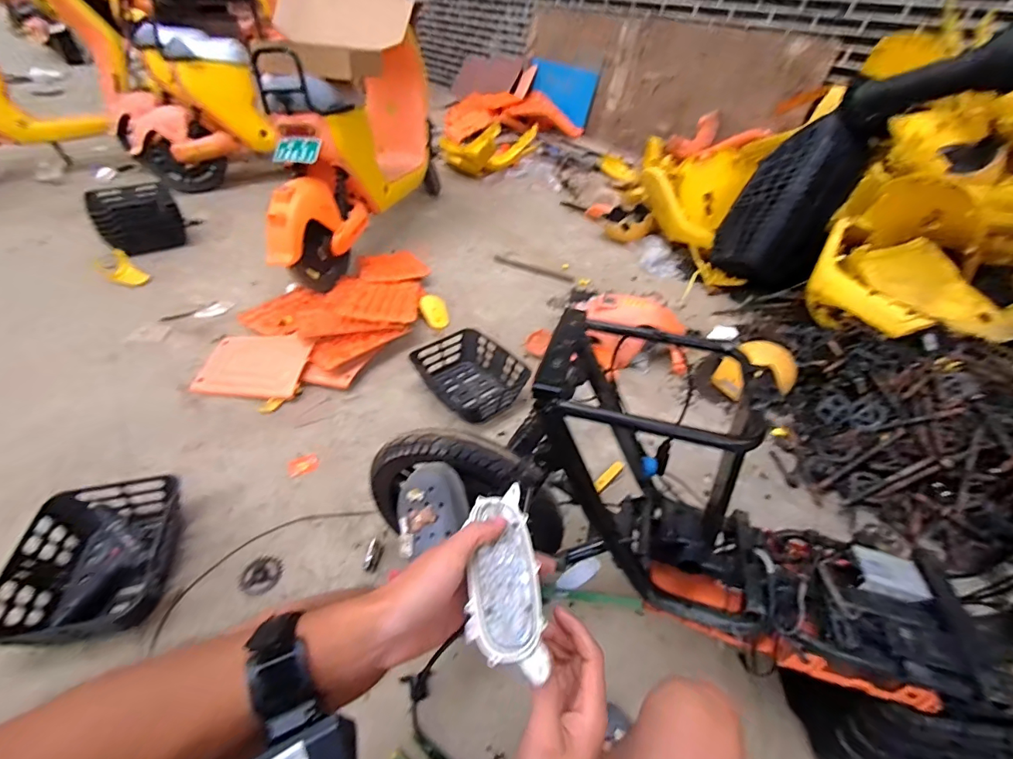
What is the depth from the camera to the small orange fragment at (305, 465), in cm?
119.1
